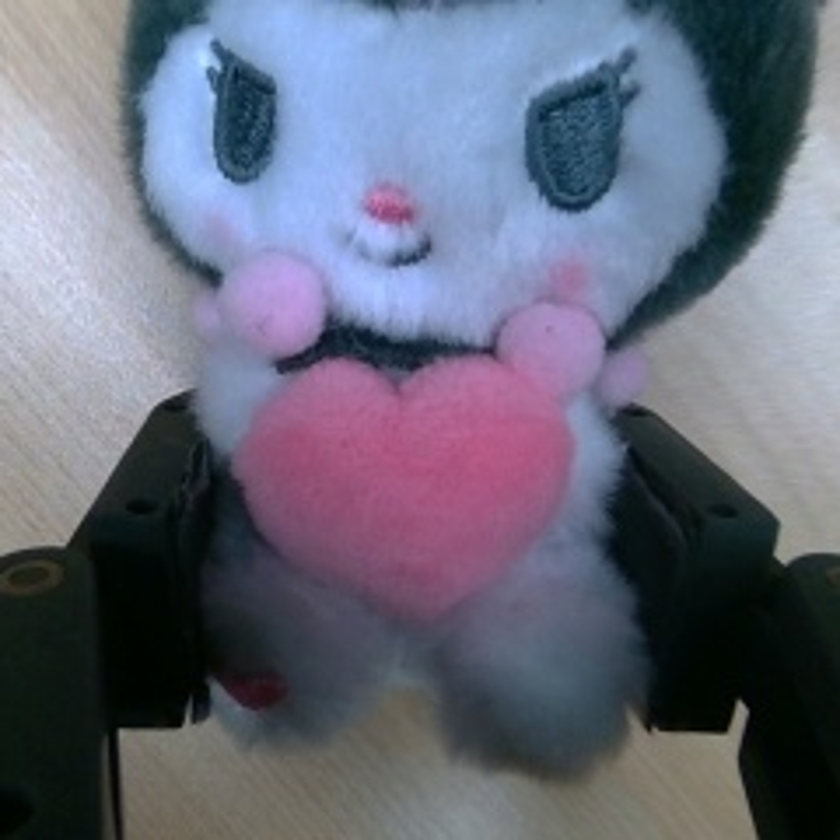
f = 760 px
the pink heart width estimate - 2.4cm
distance the pink heart at x=400, y=477 to the small plush toy at x=456, y=183 - 2.4cm
